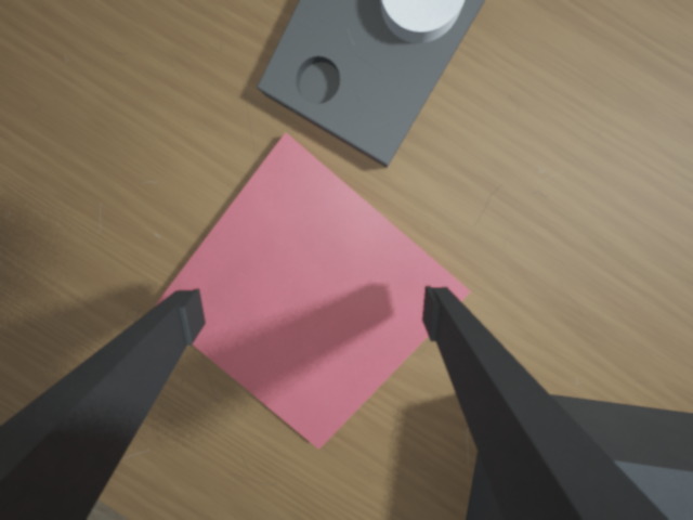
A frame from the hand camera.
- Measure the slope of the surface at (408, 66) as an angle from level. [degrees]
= 0
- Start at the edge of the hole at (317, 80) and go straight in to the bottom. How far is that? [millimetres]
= 6
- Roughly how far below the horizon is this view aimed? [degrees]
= 80
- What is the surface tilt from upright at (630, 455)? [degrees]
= 0
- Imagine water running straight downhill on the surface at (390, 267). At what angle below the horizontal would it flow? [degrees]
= 0
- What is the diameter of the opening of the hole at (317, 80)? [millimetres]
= 18
